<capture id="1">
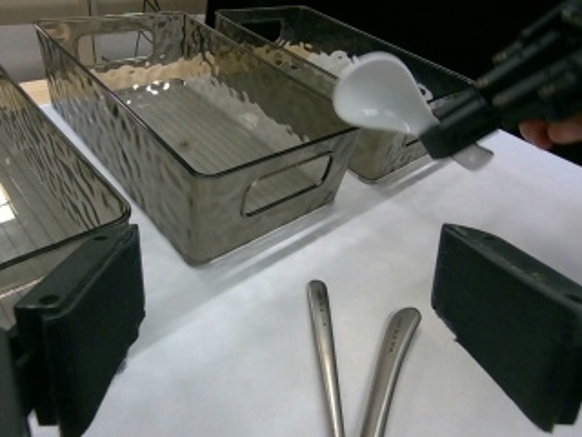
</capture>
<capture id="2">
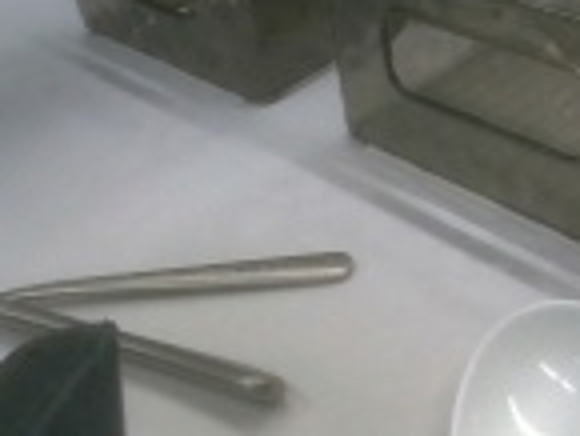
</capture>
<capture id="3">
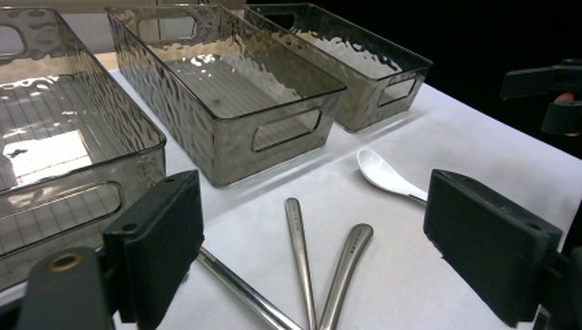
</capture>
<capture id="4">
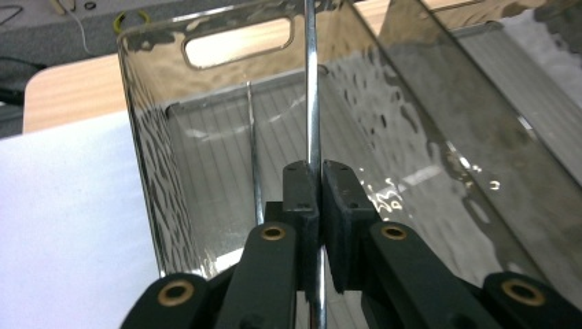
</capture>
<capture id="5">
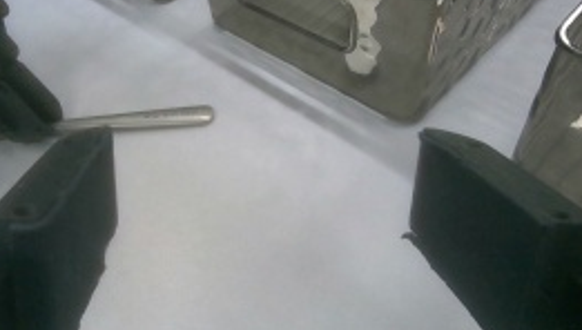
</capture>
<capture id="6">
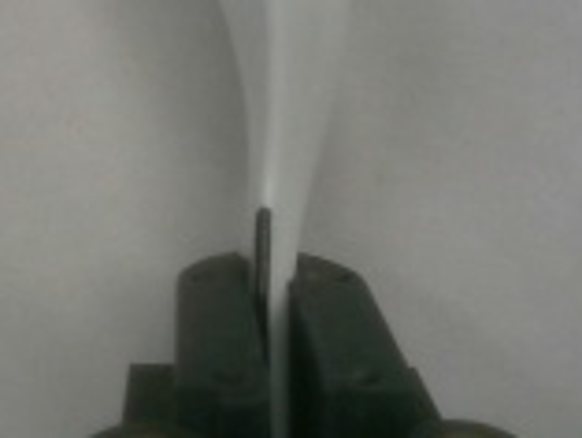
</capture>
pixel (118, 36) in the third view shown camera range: 342 millimeters
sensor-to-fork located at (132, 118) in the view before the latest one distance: 259 millimeters
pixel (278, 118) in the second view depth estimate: 373 millimeters
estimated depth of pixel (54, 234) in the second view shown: 331 millimeters
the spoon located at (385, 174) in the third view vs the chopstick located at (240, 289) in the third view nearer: the chopstick
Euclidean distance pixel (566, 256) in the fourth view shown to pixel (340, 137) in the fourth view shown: 153 millimeters
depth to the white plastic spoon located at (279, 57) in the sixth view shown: 100 millimeters
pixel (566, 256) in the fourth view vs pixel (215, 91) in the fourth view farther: pixel (215, 91) in the fourth view
